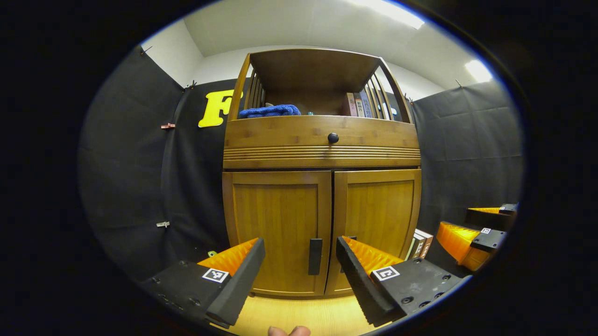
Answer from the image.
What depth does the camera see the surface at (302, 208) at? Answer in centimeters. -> 35.8 cm
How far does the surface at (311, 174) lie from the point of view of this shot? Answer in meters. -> 0.357 m
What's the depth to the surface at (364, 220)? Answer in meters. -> 0.353 m
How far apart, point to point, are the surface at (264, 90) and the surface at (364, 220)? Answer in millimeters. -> 886 mm
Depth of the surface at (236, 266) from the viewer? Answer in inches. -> 3.2 in
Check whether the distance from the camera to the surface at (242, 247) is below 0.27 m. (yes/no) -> Yes
